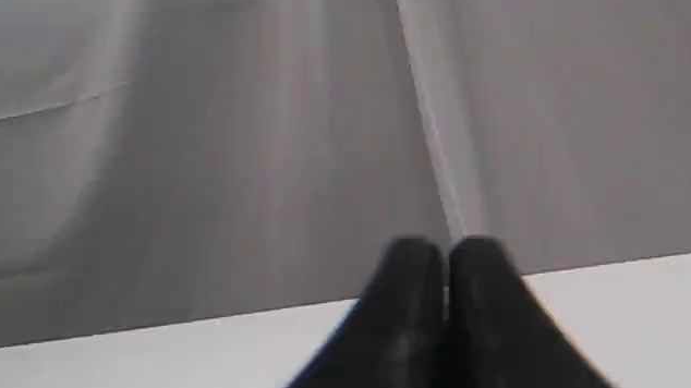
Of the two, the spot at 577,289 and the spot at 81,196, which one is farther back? spot at 81,196
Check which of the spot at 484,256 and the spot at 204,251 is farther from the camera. spot at 204,251
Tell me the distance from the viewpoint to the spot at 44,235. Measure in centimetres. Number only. 105.9
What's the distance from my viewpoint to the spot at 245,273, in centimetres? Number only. 103.3
